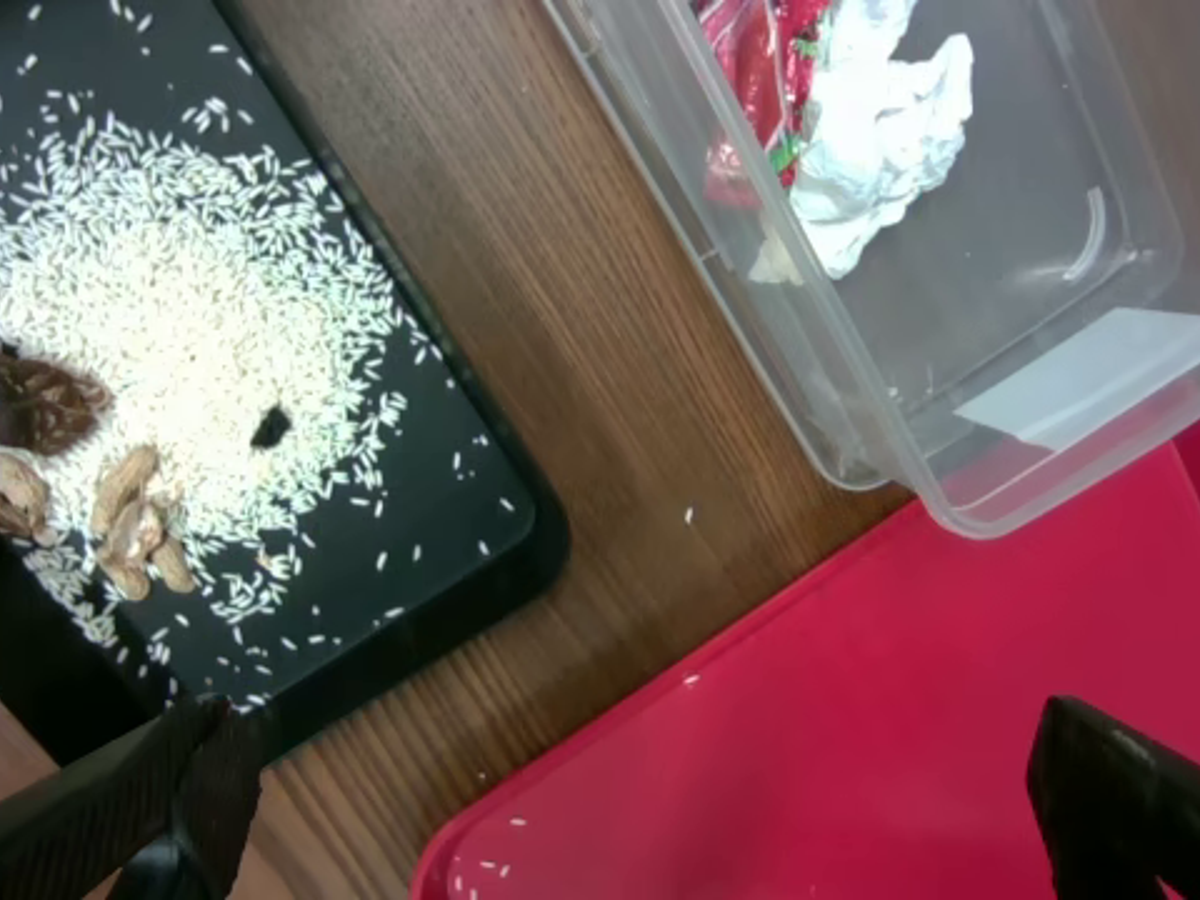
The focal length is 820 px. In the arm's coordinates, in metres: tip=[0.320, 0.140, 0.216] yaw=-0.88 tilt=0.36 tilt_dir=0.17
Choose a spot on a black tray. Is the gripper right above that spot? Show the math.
Black tray: pixel (78, 698)
Spot straight below the gripper: (533, 457)
Offset right in the picture ~ -0.167 m
Offset up in the picture ~ -0.086 m
Picture right, in the arm's axes = (cos(yaw), sin(yaw)) = (cos(-0.88), sin(-0.88)) = (0.637, -0.771)
Picture up, in the arm's axes = (-sin(yaw), cos(yaw)) = (0.771, 0.637)
Move = offset right * picture right + offset up * picture up = -0.167 * (0.637, -0.771) + (-0.086) * (0.771, 0.637) = (-0.173, 0.074) m
Target = tip + move = (0.320, 0.140) + (-0.173, 0.074) = (0.147, 0.214) m
Length of the move = sqrt((-0.173)**2 + 0.074**2) = 0.188 m
Lined up (within 0.02 m)? 0.188 >= 0.02, so no
